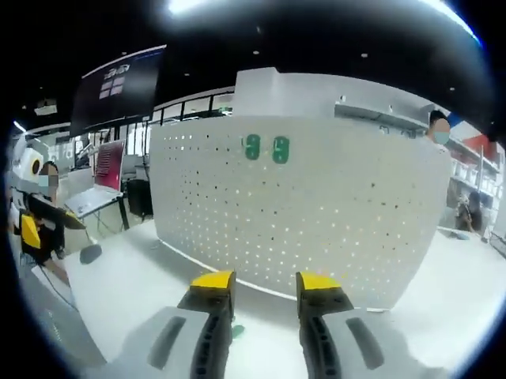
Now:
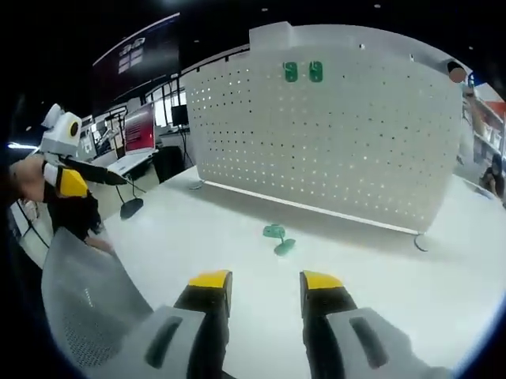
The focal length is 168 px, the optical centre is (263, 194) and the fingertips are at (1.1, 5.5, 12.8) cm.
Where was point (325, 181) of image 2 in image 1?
[282, 260]
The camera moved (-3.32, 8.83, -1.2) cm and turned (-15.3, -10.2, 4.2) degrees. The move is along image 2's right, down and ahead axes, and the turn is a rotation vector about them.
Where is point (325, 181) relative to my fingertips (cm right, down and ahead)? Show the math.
Same point in image 1: (282, 260)
Lens distortion: too large to triangulate
Depth by eye: about 34.7 cm
Right of the camera: about 13.5 cm
Down from the camera: about -2.8 cm
From the fingertips = (right, down, depth) - fingertips = (13.5, -2.8, 34.7) - (1.1, 5.5, 12.8) = (12.4, -8.3, 21.9) cm
If I closed now, would that point be between the fingertips? no
